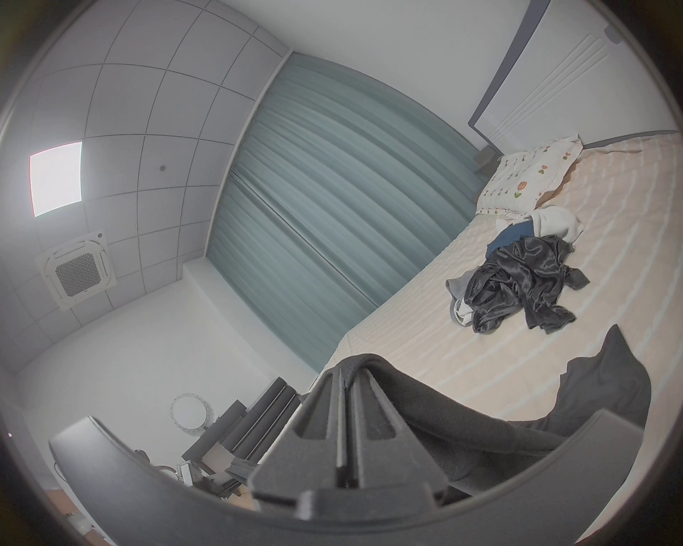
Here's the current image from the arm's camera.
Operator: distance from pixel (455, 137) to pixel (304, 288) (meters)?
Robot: 2.18 m.
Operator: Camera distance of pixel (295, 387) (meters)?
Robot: 2.40 m.
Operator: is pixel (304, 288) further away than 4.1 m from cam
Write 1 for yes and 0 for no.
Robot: 0
